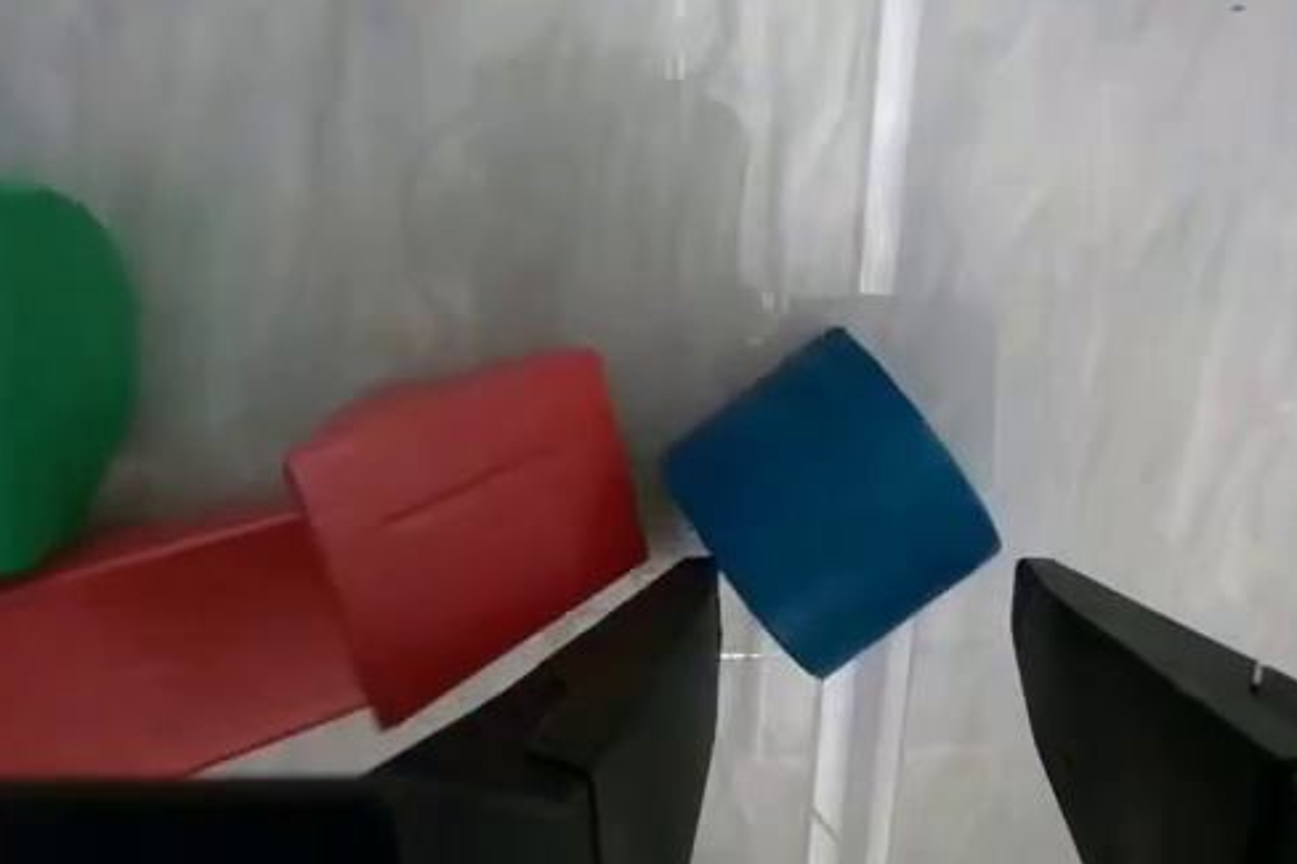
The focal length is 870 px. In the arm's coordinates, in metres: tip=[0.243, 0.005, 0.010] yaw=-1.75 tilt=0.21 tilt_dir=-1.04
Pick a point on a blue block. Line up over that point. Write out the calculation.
Blue block: at (833, 530)
Going straight down, the gripper lands at: (859, 599)
Error right in the image ≈ -0.005 m
Error up in the image ≈ 0.011 m
Image right, in the arm's axes = (cos(yaw), sin(yaw)) = (cos(-1.75), sin(-1.75)) = (-0.178, -0.984)
Image up, in the arm's axes = (-sin(yaw), cos(yaw)) = (0.984, -0.178)
Move = error right × image right + error up × image up = -0.005 × (-0.178, -0.984) + 0.011 × (0.984, -0.178) = (0.012, 0.003) m
New position = tip + move = (0.243, 0.005) + (0.012, 0.003) = (0.255, 0.008) m
Length of the move = √(0.012² + 0.003²) = 0.012 m
Already lined up (within 0.02 m)? 0.012 < 0.02, so yes
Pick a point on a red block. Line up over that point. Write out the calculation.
Red block: at (474, 517)
Going straight down, the gripper lands at: (859, 599)
Error right in the image ≈ -0.046 m
Error up in the image ≈ 0.012 m
Image right, in the arm's axes = (cos(yaw), sin(yaw)) = (cos(-1.75), sin(-1.75)) = (-0.178, -0.984)
Image up, in the arm's axes = (-sin(yaw), cos(yaw)) = (0.984, -0.178)
Move = error right × image right + error up × image up = -0.046 × (-0.178, -0.984) + 0.012 × (0.984, -0.178) = (0.020, 0.043) m
New position = tip + move = (0.243, 0.005) + (0.020, 0.043) = (0.263, 0.048) m
Length of the move = √(0.020² + 0.043²) = 0.047 m
Already lined up (within 0.02 m)? 0.047 ≥ 0.02, so no
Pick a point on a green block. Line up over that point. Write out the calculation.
Green block: at (25, 373)
Going straight down, the gripper lands at: (859, 599)
Error right in the image ≈ -0.086 m
Error up in the image ≈ 0.030 m
Image right, in the arm's axes = (cos(yaw), sin(yaw)) = (cos(-1.75), sin(-1.75)) = (-0.178, -0.984)
Image up, in the arm's axes = (-sin(yaw), cos(yaw)) = (0.984, -0.178)
Move = error right × image right + error up × image up = -0.086 × (-0.178, -0.984) + 0.030 × (0.984, -0.178) = (0.045, 0.079) m
New position = tip + move = (0.243, 0.005) + (0.045, 0.079) = (0.288, 0.084) m
Length of the move = √(0.045² + 0.079²) = 0.091 m
Already lined up (within 0.02 m)? 0.091 ≥ 0.02, so no
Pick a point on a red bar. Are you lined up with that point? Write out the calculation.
Red bar: at (89, 679)
Going straight down, the gripper lands at: (859, 599)
Error right in the image ≈ -0.089 m
Error up in the image ≈ -0.005 m
Image right, in the arm's axes = (cos(yaw), sin(yaw)) = (cos(-1.75), sin(-1.75)) = (-0.178, -0.984)
Image up, in the arm's axes = (-sin(yaw), cos(yaw)) = (0.984, -0.178)
Move = error right × image right + error up × image up = -0.089 × (-0.178, -0.984) + (-0.005) × (0.984, -0.178) = (0.011, 0.088) m
New position = tip + move = (0.243, 0.005) + (0.011, 0.088) = (0.254, 0.093) m
Length of the move = √(0.011² + 0.088²) = 0.089 m
Lined up (within 0.02 m)? 0.089 ≥ 0.02, so no
